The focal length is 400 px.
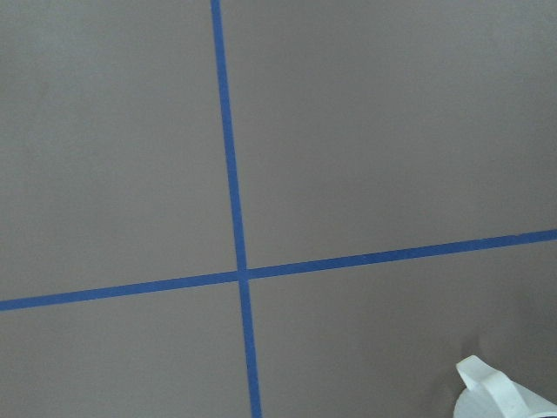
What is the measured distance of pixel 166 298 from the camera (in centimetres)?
40.1

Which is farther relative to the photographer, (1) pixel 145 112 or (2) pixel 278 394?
(1) pixel 145 112

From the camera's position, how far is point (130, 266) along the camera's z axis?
1.335 feet

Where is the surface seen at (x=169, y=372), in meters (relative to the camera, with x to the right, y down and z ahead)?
(-0.107, 0.156, 0.393)

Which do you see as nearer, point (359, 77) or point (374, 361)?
point (374, 361)

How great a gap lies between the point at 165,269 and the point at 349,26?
31.2 centimetres

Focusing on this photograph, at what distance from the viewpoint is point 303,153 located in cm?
40.8

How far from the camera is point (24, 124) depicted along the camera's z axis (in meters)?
0.430

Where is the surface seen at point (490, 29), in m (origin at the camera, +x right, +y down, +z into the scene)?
(0.215, -0.185, 0.410)

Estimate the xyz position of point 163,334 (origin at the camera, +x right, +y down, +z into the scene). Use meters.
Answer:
(-0.114, 0.121, 0.398)

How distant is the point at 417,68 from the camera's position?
1.347 feet

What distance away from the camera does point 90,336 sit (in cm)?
40.2

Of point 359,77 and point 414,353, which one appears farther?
point 359,77

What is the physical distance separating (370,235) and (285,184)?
3.86 inches

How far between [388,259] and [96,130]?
12.89 inches

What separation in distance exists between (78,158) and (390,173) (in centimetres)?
32.0

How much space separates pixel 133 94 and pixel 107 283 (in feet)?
0.647

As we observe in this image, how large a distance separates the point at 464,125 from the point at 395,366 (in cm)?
24.3

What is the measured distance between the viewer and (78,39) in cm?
43.6

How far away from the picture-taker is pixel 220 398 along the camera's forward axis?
1.273 feet

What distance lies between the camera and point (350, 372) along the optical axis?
0.383 meters
